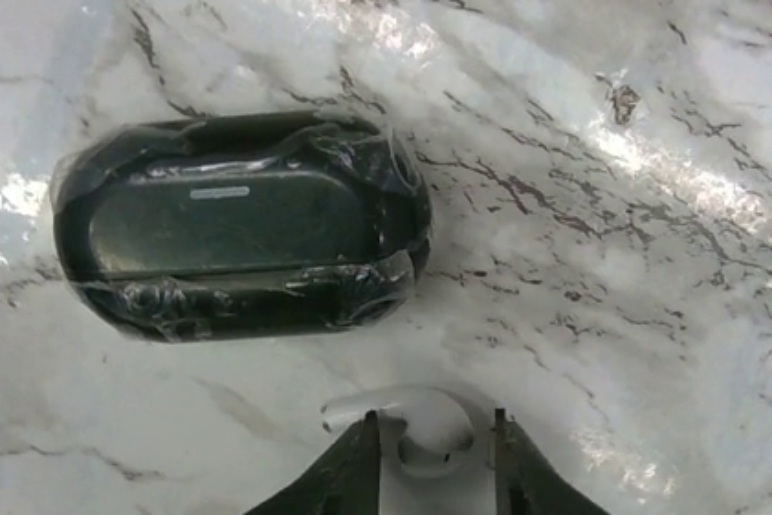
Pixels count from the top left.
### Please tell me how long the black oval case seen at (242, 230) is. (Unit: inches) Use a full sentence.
Judging from the image, the black oval case seen at (242, 230) is about 2.6 in long.

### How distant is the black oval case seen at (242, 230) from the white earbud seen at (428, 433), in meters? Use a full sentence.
From the white earbud seen at (428, 433) to the black oval case seen at (242, 230) it is 0.059 m.

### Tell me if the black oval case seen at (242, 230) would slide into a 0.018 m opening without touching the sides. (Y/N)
N

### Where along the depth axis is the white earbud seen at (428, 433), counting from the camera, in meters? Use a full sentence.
The white earbud seen at (428, 433) appears at a camera distance of 0.155 m.

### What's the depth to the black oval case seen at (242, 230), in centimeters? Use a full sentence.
In camera coordinates, the black oval case seen at (242, 230) has a depth of 12.0 cm.

